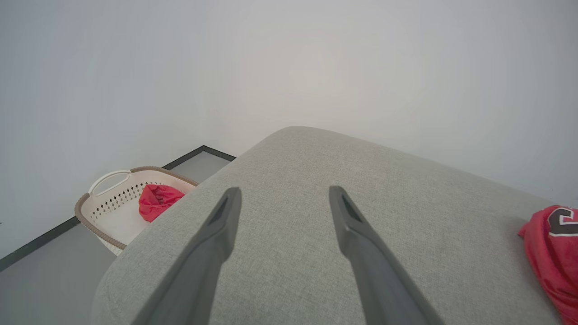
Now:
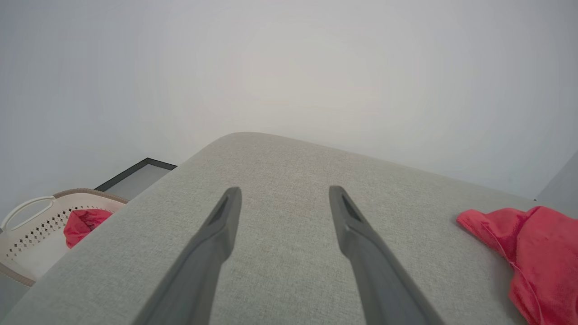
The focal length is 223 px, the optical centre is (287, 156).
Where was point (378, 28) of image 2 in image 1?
[444, 29]
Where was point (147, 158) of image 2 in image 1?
[203, 145]
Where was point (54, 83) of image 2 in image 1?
[137, 72]
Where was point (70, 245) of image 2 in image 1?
[143, 214]
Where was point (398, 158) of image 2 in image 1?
[452, 164]
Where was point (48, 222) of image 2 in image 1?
[124, 192]
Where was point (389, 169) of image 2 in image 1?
[449, 172]
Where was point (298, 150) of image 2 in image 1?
[356, 146]
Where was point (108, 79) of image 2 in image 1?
[178, 71]
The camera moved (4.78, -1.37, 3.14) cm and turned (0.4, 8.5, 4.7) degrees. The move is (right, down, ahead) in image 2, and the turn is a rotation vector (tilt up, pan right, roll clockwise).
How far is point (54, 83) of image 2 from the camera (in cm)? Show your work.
In image 1: (137, 72)
Lens distortion: too large to triangulate
Depth ~ 53.8 cm
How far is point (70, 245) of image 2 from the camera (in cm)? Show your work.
In image 1: (143, 214)
Lens distortion: too large to triangulate
Depth ~ 46.4 cm
